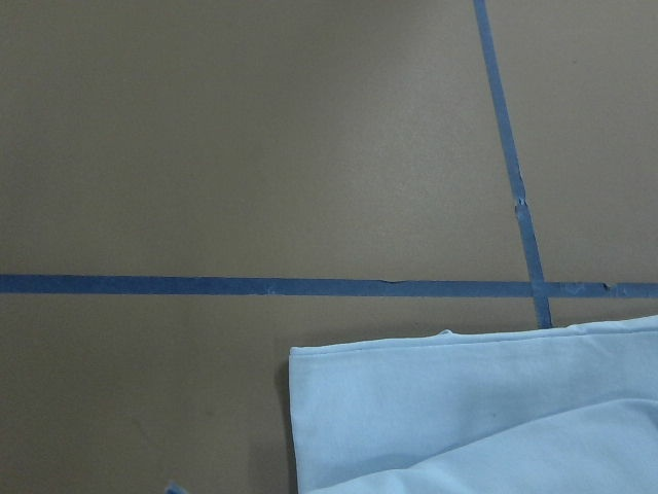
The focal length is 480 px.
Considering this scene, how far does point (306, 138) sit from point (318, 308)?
0.11m

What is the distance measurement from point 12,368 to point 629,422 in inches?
12.89

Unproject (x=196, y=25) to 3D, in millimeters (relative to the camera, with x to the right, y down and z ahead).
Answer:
(-91, -154, 327)

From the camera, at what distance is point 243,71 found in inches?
12.63

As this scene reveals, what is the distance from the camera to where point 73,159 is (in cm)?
27.9

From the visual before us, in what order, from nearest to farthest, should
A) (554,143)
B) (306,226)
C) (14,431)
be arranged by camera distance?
1. (14,431)
2. (306,226)
3. (554,143)

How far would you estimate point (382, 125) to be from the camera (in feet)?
1.06

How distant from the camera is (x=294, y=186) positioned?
297 mm

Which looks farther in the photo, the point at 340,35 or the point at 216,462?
the point at 340,35

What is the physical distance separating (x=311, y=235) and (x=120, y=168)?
11.9cm

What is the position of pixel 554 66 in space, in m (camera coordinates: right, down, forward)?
(0.176, -0.143, 0.372)

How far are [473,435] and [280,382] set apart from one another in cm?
10.9

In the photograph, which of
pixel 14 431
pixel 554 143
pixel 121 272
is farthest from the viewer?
pixel 554 143

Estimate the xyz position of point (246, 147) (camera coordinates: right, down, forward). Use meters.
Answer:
(-0.052, -0.064, 0.301)

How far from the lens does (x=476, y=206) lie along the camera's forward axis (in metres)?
0.31

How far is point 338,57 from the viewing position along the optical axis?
1.112ft

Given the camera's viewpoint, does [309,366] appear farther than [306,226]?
No

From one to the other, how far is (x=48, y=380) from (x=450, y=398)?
20.8cm

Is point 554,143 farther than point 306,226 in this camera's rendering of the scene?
Yes

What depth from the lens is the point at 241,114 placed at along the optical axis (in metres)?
0.31

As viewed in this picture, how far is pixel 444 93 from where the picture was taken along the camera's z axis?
1.127 ft

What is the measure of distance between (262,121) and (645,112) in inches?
11.71

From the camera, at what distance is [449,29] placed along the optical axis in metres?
0.37
